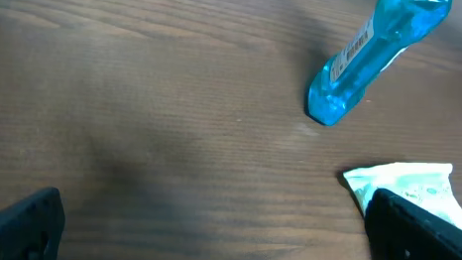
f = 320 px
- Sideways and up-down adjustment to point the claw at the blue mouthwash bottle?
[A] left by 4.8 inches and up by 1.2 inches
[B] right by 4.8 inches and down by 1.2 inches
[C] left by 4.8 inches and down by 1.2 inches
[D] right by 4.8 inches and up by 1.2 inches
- [D]
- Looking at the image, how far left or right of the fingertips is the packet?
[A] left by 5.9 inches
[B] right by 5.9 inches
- [B]
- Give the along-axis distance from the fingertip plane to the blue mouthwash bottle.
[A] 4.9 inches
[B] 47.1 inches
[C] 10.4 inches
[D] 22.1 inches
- [A]
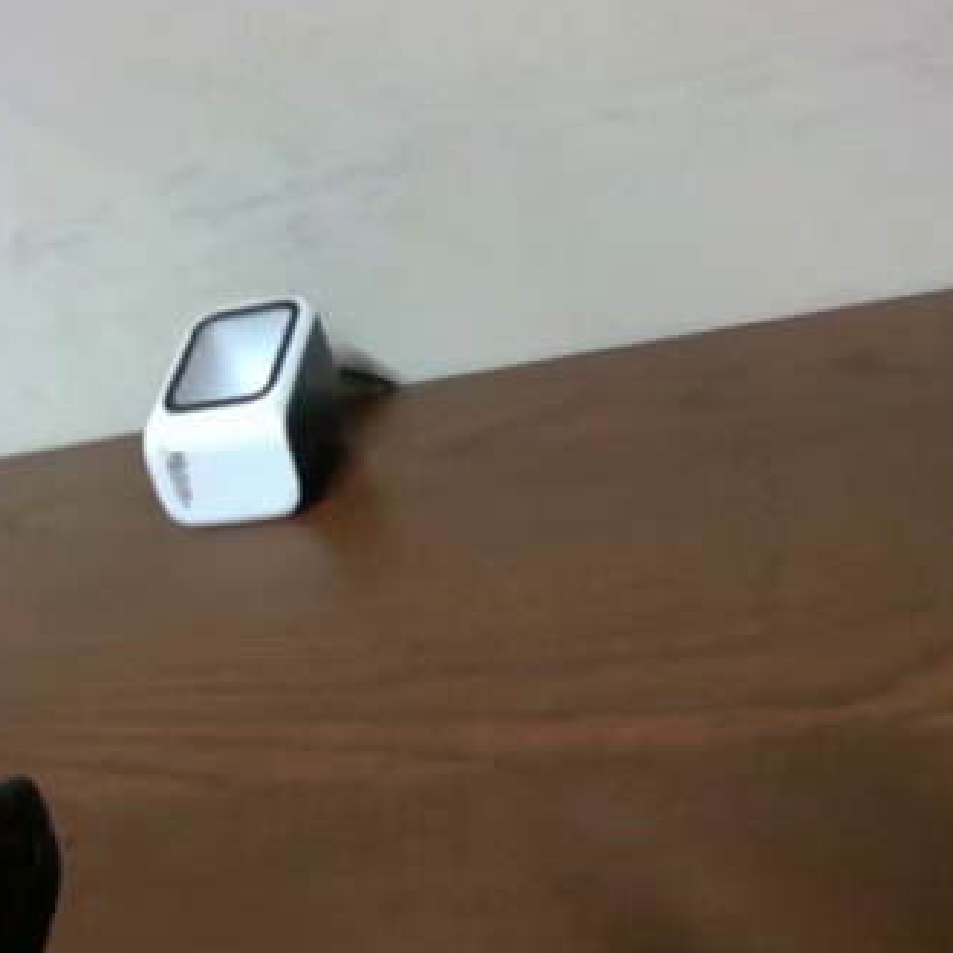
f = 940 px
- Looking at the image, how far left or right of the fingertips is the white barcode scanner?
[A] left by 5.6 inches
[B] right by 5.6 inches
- [A]
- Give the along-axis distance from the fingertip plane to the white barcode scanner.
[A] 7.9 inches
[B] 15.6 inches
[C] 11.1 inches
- [B]
